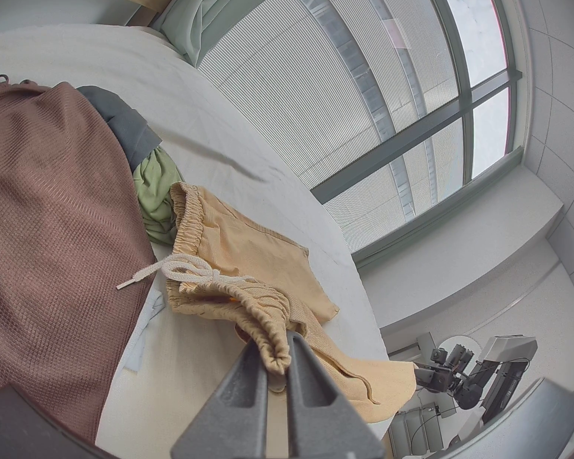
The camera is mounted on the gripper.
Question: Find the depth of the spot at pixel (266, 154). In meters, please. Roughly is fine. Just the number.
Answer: 0.91

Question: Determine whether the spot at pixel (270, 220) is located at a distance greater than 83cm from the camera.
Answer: No.

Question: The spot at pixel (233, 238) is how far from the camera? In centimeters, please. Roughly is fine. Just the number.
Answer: 29

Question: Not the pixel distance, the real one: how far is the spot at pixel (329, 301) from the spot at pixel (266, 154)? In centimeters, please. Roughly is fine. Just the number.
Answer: 73

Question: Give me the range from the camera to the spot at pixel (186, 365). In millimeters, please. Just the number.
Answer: 160

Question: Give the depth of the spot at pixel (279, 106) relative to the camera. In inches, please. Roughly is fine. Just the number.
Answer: 41

